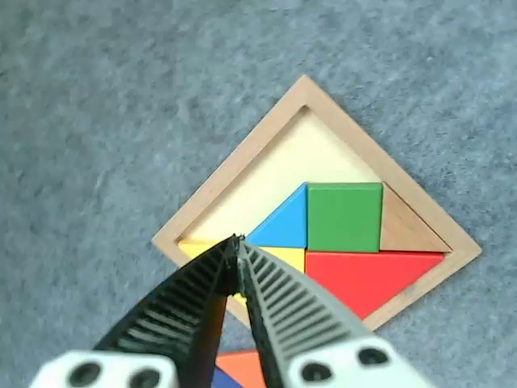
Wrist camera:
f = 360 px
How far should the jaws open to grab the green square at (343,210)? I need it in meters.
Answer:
Just about 0.035 meters.
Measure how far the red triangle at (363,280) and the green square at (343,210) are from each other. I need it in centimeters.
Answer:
The distance is about 4.0 centimeters.
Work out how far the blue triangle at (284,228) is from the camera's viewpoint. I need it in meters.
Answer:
0.187 meters.
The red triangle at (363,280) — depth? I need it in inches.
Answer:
Its depth is about 7.4 inches.
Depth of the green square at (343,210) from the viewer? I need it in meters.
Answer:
0.180 meters, roughly.
